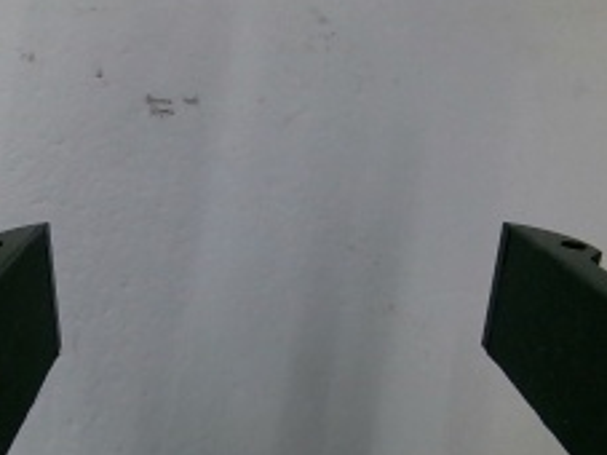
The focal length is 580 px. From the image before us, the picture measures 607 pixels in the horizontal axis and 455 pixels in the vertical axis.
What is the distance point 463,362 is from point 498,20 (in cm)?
10.2

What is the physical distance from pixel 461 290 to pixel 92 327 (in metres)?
0.109

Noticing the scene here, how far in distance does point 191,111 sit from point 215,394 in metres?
0.085

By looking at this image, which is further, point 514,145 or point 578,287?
point 514,145

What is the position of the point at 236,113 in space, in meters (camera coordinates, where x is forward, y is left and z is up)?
(0.174, 0.020, 0.034)

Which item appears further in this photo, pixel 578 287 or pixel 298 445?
pixel 298 445

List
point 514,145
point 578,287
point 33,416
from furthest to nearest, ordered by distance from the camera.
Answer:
point 514,145
point 33,416
point 578,287

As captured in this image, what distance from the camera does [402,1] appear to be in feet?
0.595

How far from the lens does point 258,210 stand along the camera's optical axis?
172mm

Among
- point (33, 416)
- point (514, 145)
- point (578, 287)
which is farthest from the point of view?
point (514, 145)

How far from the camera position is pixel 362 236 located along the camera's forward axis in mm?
174

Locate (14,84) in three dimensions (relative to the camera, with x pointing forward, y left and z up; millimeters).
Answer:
(169, 89, 44)

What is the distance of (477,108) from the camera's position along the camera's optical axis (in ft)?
0.593

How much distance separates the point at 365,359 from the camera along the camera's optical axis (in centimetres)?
17.1

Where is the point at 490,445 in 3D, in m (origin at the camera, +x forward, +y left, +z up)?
(0.173, -0.053, -0.063)

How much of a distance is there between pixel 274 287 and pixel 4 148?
93 mm

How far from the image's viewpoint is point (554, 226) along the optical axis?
0.180 metres

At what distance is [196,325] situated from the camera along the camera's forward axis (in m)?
0.168

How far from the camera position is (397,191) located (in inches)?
6.95

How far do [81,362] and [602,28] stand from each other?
0.602 ft

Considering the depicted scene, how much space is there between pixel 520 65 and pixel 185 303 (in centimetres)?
12.1

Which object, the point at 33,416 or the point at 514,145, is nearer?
the point at 33,416

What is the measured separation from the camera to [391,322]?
173 mm
